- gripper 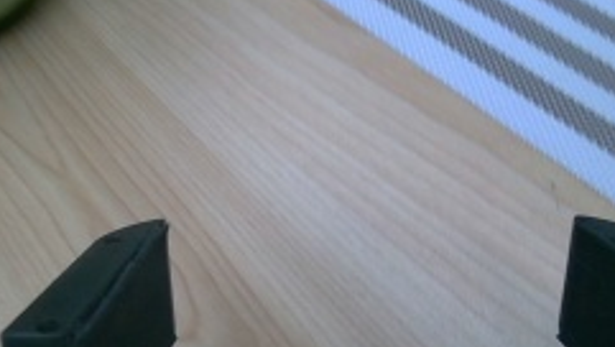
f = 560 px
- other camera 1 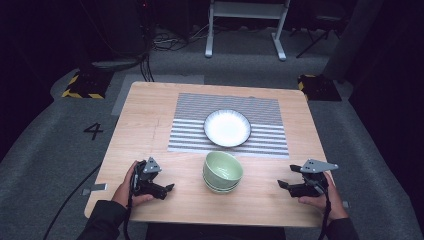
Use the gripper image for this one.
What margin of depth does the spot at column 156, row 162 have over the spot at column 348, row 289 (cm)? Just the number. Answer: 2.5
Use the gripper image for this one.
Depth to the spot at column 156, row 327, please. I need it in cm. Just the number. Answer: 8.8
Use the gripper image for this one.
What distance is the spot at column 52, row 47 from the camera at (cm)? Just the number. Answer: 19.9
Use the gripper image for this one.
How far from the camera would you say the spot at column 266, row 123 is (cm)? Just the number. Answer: 17.7
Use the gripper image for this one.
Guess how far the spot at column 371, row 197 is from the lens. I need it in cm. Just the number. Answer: 16.0
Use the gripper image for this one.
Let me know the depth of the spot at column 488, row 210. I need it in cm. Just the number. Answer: 15.6
